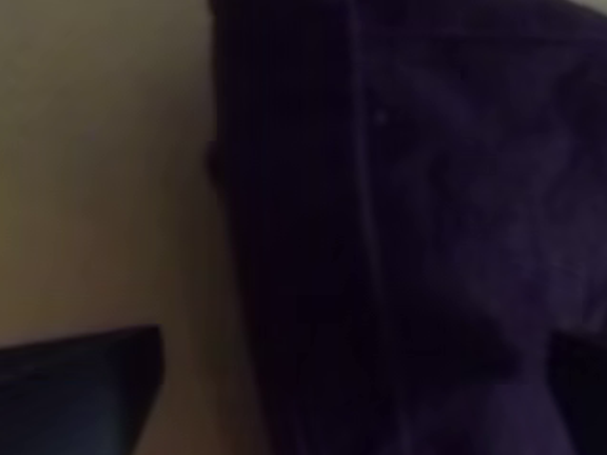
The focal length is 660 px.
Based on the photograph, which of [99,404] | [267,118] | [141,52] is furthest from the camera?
[141,52]

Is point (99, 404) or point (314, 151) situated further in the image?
point (314, 151)

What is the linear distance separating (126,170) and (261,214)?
0.04m

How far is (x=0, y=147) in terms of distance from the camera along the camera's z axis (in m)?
0.14

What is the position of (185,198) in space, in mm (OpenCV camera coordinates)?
(-27, -6, 150)

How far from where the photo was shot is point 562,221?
148 mm

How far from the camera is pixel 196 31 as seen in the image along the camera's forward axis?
0.15m

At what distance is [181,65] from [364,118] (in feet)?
0.16

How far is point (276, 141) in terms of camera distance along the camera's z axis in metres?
0.13

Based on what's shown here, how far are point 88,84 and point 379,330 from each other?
0.09 meters

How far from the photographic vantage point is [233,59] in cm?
12.8

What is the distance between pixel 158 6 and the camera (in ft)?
0.50

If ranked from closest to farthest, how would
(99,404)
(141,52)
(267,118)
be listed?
(99,404), (267,118), (141,52)

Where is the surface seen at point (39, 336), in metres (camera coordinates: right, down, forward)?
(-0.059, 0.025, 0.137)

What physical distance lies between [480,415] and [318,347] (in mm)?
42

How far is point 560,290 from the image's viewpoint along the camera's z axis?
14.7 cm

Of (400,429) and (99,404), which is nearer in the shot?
(99,404)

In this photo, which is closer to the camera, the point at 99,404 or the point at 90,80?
the point at 99,404

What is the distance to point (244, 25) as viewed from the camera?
128 mm

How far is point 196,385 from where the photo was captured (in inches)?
5.77

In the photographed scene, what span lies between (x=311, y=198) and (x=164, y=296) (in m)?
0.04

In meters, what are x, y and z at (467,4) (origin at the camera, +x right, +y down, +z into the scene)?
(0.037, -0.051, 0.141)

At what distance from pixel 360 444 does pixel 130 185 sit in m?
0.08
